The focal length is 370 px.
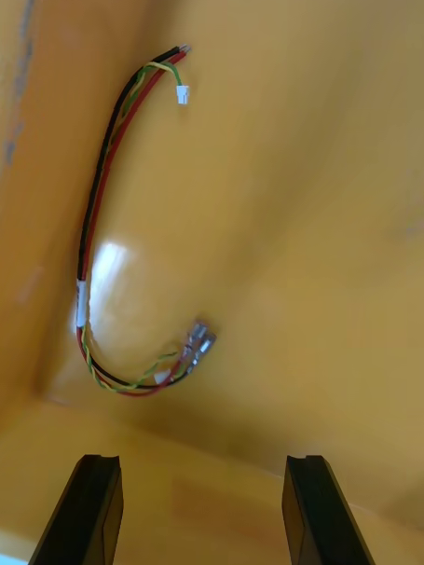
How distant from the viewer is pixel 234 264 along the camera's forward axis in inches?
6.28

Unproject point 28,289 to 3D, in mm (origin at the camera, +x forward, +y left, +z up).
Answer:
(137, 69, -3)

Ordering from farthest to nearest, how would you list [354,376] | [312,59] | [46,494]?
[354,376] → [46,494] → [312,59]

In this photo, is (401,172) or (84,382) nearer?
(401,172)

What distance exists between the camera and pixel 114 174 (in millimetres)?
145

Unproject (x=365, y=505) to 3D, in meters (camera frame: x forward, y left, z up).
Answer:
(0.220, -0.093, -0.135)

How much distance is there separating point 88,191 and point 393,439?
198 mm

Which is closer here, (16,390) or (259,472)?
(16,390)

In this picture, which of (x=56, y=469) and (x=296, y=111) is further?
(x=56, y=469)

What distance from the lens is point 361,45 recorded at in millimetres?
125

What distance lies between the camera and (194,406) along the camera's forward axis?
0.193m

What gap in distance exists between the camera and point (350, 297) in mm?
164

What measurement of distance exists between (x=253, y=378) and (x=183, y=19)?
0.501 ft

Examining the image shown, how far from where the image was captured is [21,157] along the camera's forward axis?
98 mm

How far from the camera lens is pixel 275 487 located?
21.0 cm

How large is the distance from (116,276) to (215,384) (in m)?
0.074

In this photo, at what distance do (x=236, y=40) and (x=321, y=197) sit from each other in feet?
0.209

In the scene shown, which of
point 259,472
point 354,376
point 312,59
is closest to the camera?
point 312,59

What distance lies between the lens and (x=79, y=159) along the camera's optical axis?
0.433 feet

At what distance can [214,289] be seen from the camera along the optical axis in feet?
0.540

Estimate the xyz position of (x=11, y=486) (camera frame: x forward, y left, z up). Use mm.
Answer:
(153, 86, -88)

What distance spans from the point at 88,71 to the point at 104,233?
0.062m

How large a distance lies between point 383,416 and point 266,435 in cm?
6.2
